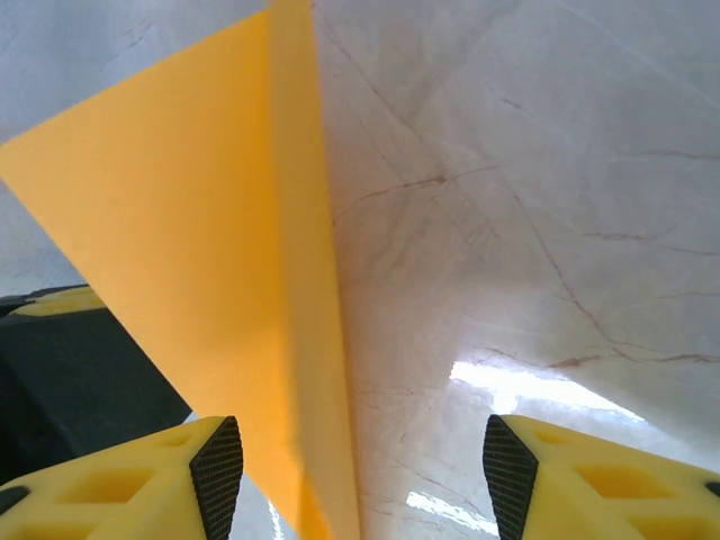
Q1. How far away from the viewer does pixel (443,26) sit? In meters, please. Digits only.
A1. 0.100

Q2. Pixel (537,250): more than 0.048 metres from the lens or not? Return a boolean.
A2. True

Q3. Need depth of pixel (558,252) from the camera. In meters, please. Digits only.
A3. 0.099

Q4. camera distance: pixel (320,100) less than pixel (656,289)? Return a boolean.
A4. False

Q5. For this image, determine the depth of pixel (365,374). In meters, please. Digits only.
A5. 0.140

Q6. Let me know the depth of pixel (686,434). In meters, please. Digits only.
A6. 0.095

